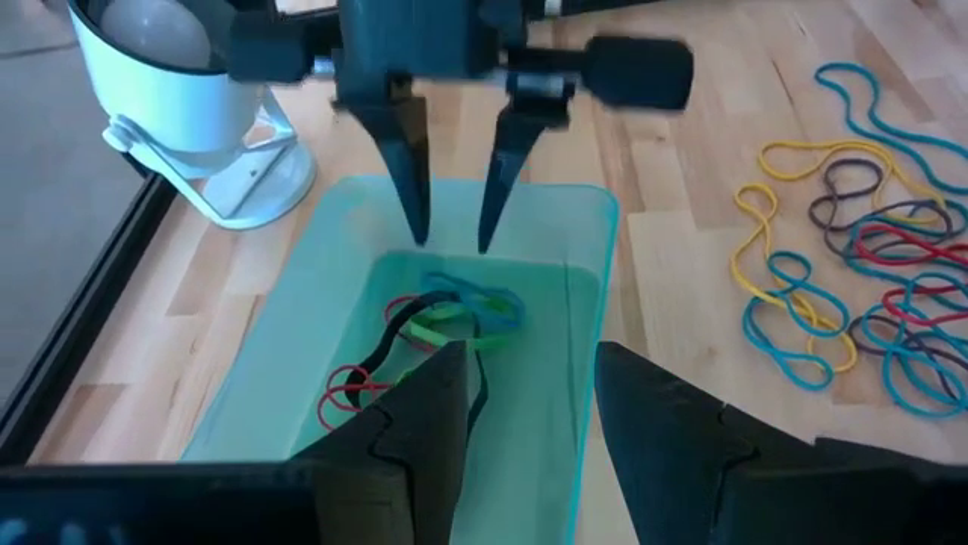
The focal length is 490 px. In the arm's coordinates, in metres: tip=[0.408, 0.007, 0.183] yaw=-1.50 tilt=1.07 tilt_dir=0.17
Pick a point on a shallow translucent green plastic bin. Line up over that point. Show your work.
Shallow translucent green plastic bin: at (357, 264)
Going straight down, the gripper lands at: (570, 542)
Error right in the image ~ -0.133 m
Error up in the image ~ 0.179 m
Image right, in the arm's axes = (cos(yaw), sin(yaw)) = (cos(-1.50), sin(-1.50)) = (0.071, -0.997)
Image up, in the arm's axes = (-sin(yaw), cos(yaw)) = (0.997, 0.071)
Move = error right * image right + error up * image up = -0.133 * (0.071, -0.997) + 0.179 * (0.997, 0.071) = (0.169, 0.145) m
New position = tip + move = (0.408, 0.007) + (0.169, 0.145) = (0.577, 0.152) m
Length of the move = sqrt(0.169**2 + 0.145**2) = 0.223 m
Lined up already (within 0.02 m)? 0.223 >= 0.02, so no
